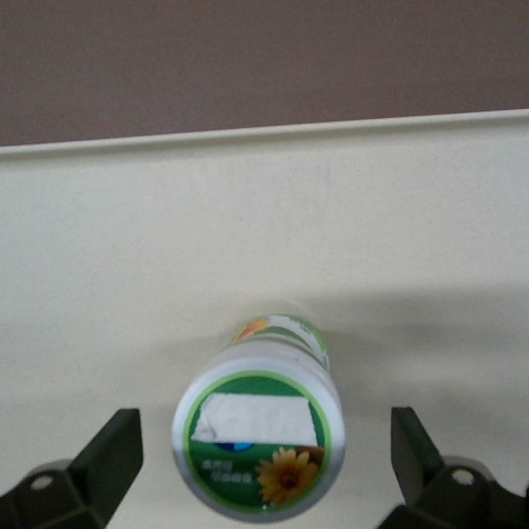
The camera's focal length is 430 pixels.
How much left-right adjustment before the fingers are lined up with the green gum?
left: 0.1 centimeters

